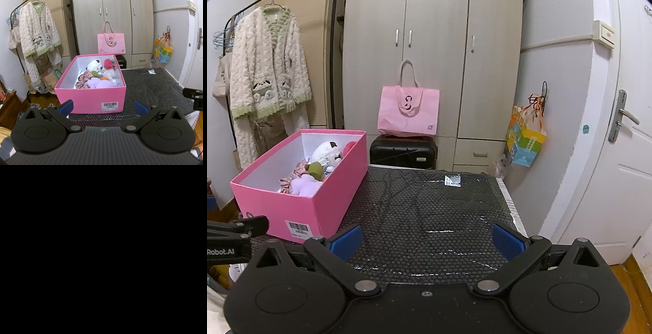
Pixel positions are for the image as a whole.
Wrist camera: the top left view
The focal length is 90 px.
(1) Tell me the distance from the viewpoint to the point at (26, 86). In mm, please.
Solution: Looking through the camera, the point at (26, 86) is about 1172 mm away.
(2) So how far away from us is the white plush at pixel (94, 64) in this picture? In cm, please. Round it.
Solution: The range from the camera to the white plush at pixel (94, 64) is 45 cm.
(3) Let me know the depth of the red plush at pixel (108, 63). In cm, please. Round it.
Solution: The depth of the red plush at pixel (108, 63) is 46 cm.
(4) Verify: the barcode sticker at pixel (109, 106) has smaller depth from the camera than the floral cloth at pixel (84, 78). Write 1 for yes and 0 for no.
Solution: 1
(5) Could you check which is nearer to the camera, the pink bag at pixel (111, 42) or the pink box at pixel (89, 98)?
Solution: Between the pink bag at pixel (111, 42) and the pink box at pixel (89, 98), the lens is nearest to the pink box.
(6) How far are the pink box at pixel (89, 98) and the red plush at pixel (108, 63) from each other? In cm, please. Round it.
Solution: Measured in 3D, the distance from the pink box at pixel (89, 98) to the red plush at pixel (108, 63) is 25 cm.
